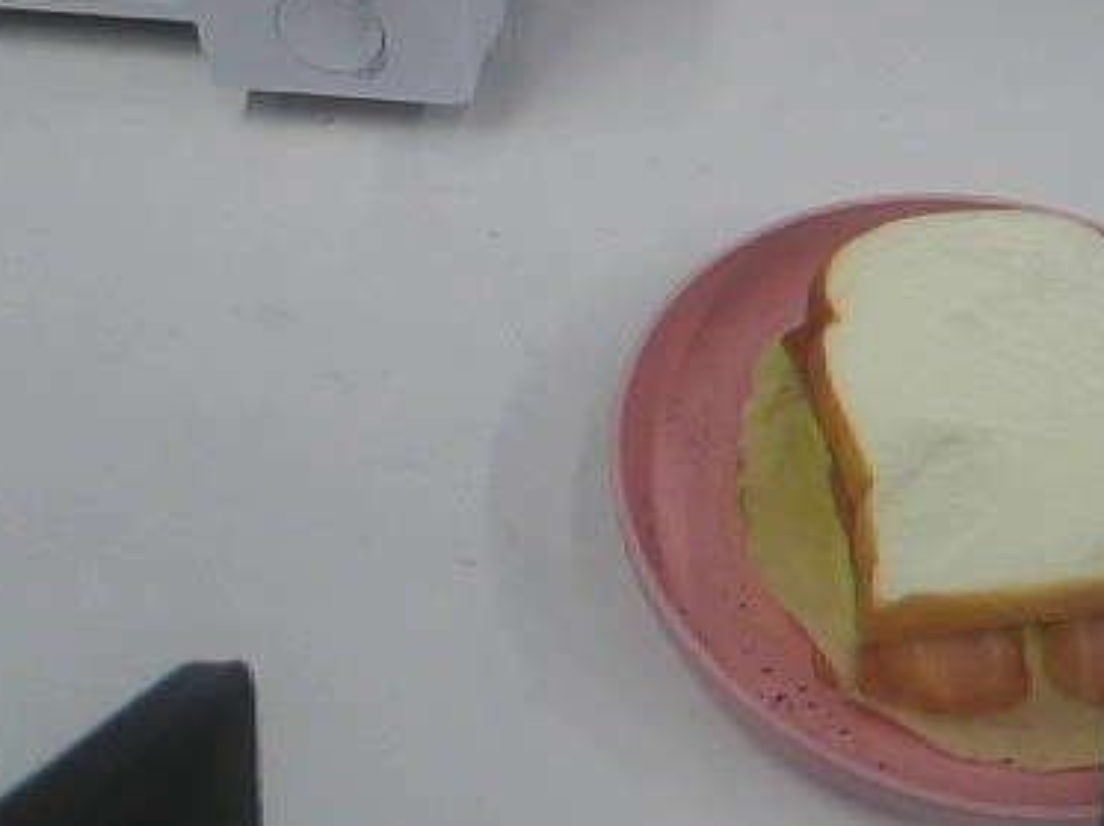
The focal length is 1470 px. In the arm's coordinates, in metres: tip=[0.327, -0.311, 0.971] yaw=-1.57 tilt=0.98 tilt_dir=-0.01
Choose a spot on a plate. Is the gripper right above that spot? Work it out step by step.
Plate: at (685, 507)
Going straight down, the gripper lands: below the picture
Offset right in the picture ≈ 0.011 m
Offset up in the picture ≈ 0.172 m
Picture right, in the arm's axes = (cos(yaw), sin(yaw)) = (cos(-1.57), sin(-1.57)) = (0.001, -1.000)
Picture up, in the arm's axes = (-sin(yaw), cos(yaw)) = (1.000, 0.001)
Move = offset right · picture right + offset up · picture up = 0.011 · (0.001, -1.000) + 0.172 · (1.000, 0.001) = (0.172, -0.011) m
Target = tip + move = (0.327, -0.311) + (0.172, -0.011) = (0.499, -0.322) m
Distance to move = √(0.172² + (-0.011)²) = 0.172 m
Lined up (within 0.02 m)? 0.172 ≥ 0.02, so no
